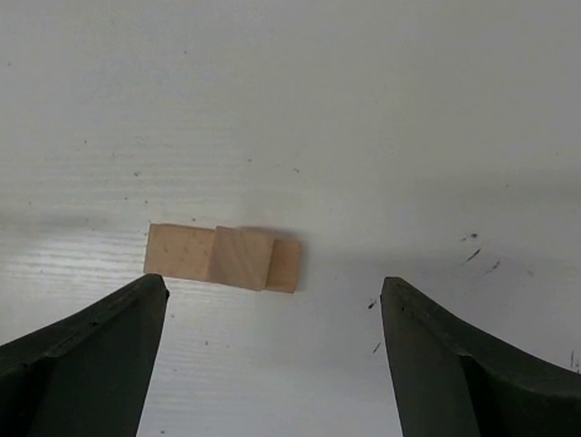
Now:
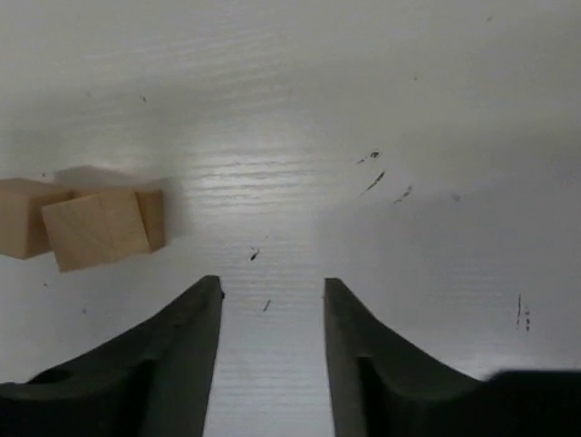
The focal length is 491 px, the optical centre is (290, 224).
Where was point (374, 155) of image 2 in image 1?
[473, 236]
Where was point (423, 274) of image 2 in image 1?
[503, 329]
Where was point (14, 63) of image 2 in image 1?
[186, 126]
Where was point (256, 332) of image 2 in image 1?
[363, 371]
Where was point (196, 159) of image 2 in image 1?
[333, 223]
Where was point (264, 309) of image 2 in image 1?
[374, 351]
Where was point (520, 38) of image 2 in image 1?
[576, 169]
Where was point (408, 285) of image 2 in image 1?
hidden
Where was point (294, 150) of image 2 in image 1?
[414, 225]
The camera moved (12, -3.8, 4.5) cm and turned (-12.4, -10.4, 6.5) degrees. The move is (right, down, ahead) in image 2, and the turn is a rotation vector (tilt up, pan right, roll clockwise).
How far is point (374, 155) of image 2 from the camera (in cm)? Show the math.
Match in image 1: (473, 236)
Lens distortion: small
Corrected for the turn = (473, 236) rotated by (12.4, 10.4, -6.5) degrees = (583, 96)
Shift in x = 583 - 374 = 209 px
Pixels from centre = 583 - 290 = 293 px
Depth = (focal length * move right - pixels from centre * move ahead) / shift = (491 * 12 - 293 * 4.5) / 209 = (5892 - 1318.5) / 209 = 4573.5 / 209 = 21.9 cm
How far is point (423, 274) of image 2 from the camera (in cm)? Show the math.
Match in image 1: (503, 329)
Lens distortion: small
Corrected for the turn = (503, 329) rotated by (12.4, 10.4, -6.5) degrees = (620, 194)
Shift in x = 620 - 423 = 197 px
Pixels from centre = 620 - 290 = 330 px
Depth = (focal length * move right - pixels from centre * move ahead) / shift = (491 * 12 - 330 * 4.5) / 197 = (5892 - 1485) / 197 = 4407 / 197 = 22.4 cm
